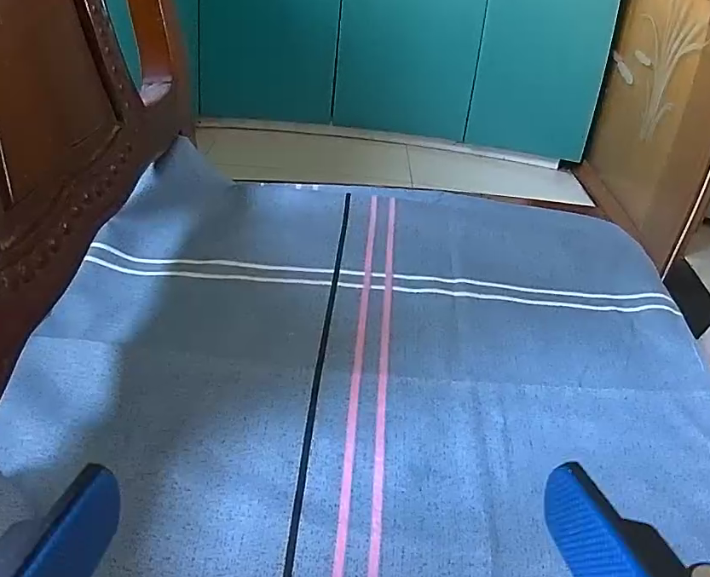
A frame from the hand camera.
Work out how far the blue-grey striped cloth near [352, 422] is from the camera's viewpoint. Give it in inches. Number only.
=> 10.0
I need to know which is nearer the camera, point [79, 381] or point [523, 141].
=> point [79, 381]
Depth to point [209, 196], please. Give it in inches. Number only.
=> 16.0
